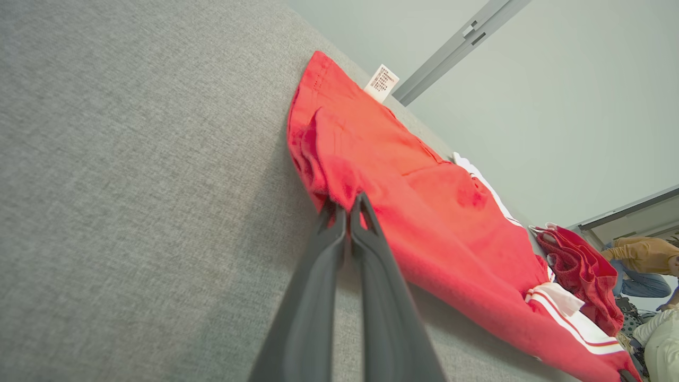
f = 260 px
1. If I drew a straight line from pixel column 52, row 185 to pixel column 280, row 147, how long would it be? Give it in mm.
Around 105mm
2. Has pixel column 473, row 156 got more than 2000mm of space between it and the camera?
No
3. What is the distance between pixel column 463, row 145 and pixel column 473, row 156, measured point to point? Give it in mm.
Around 62mm
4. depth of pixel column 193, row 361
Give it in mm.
Around 94mm
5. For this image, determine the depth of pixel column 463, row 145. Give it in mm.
Around 800mm
